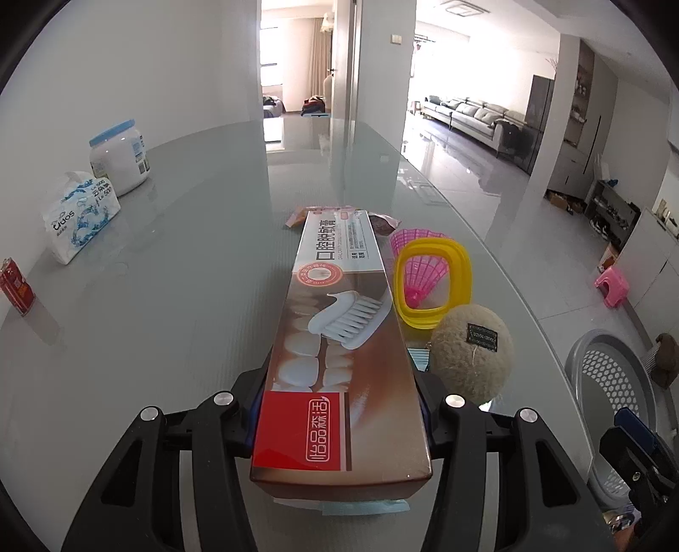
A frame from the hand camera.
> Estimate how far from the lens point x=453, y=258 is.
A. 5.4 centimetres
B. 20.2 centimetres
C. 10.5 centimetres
B
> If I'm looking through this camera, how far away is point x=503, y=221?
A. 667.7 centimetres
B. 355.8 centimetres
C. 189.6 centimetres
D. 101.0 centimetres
C
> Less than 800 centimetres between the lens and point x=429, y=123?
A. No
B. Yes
B
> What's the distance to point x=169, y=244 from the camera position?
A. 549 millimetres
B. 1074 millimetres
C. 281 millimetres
C
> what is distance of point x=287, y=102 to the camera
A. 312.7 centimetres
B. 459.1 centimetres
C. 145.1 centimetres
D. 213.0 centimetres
B
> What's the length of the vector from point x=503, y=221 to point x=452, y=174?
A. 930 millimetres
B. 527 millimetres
A
